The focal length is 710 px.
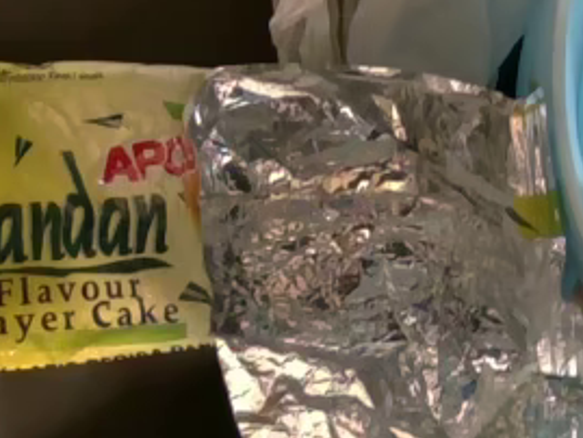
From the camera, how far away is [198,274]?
0.126m

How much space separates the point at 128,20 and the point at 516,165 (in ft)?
0.259

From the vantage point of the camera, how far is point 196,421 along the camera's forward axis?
5.54 inches

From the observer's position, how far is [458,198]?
103 millimetres

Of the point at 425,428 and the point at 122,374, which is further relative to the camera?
the point at 122,374

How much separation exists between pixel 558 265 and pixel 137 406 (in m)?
0.085

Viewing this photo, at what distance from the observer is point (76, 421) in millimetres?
139

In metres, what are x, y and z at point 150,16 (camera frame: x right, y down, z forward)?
(-0.026, -0.038, 0.138)

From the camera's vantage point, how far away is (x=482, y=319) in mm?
103

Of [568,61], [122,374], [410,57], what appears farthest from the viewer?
[122,374]

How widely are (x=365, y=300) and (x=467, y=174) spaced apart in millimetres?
24

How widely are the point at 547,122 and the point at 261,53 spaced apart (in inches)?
2.47

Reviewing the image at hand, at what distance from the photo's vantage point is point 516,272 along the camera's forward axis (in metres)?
0.102

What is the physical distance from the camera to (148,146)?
122 mm

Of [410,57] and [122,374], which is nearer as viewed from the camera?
[410,57]

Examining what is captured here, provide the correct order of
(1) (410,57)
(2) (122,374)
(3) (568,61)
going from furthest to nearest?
(2) (122,374) > (1) (410,57) > (3) (568,61)

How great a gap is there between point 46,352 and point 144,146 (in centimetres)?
4.2

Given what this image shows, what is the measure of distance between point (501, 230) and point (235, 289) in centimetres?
4.1

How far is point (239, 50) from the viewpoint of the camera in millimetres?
139

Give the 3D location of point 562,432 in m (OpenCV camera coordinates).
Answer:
(0.041, 0.033, 0.102)

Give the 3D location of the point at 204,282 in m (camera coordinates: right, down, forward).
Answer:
(-0.015, 0.011, 0.126)

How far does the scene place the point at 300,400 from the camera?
10.5 cm
